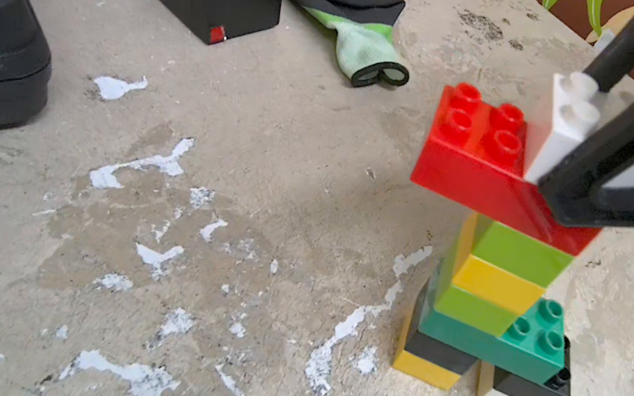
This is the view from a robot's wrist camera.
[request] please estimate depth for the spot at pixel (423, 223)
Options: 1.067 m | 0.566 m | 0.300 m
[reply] 0.300 m
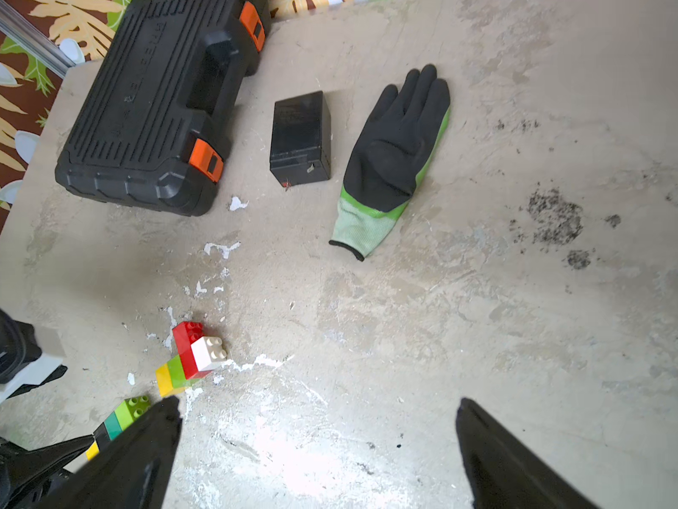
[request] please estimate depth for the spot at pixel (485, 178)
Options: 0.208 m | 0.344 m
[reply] 0.344 m
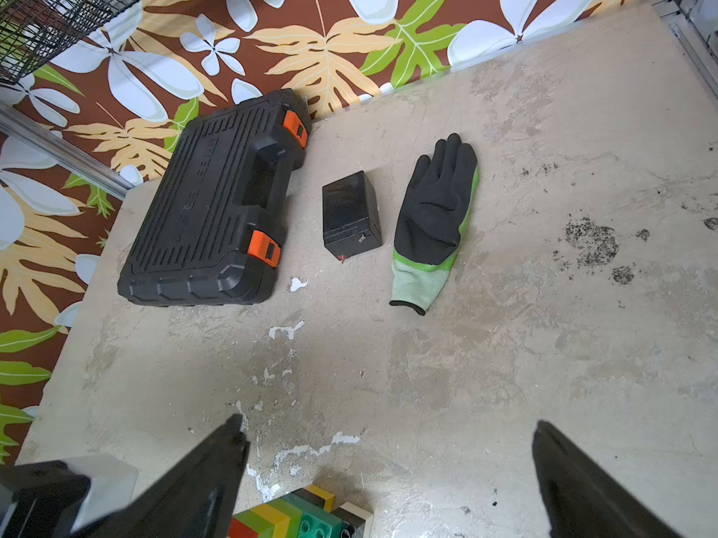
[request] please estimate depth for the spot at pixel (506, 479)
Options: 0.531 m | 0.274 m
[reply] 0.274 m
